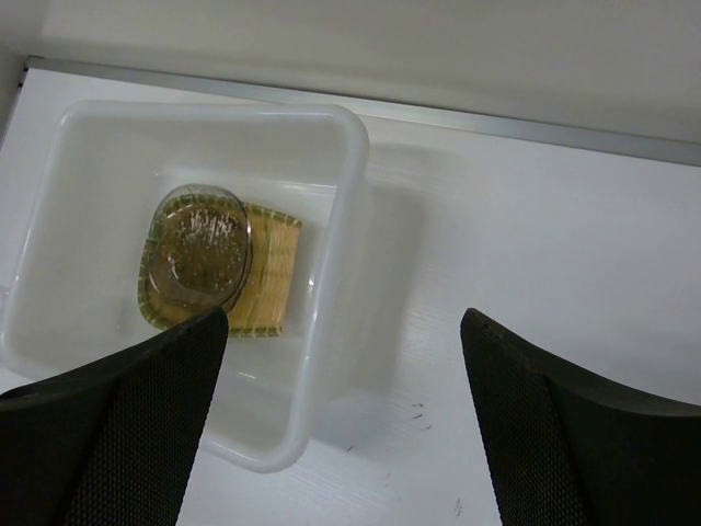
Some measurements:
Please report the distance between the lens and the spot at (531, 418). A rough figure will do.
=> 3 inches
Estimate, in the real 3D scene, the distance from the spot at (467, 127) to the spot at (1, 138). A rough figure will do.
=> 32 inches
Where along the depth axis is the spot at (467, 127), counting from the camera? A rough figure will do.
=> 18 inches
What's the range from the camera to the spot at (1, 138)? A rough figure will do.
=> 30 inches
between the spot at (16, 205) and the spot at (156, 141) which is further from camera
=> the spot at (16, 205)
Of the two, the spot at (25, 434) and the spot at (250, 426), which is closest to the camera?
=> the spot at (25, 434)
